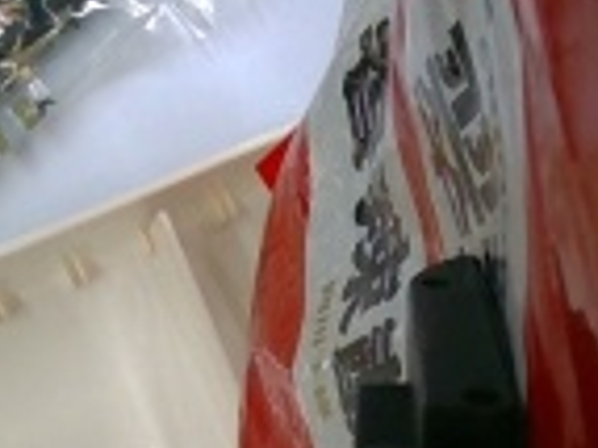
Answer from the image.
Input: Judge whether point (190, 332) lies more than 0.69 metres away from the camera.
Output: Nope
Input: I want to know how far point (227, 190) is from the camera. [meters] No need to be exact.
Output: 0.29
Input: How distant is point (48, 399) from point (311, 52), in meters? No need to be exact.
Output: 0.15
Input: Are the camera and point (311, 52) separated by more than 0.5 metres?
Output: Nope
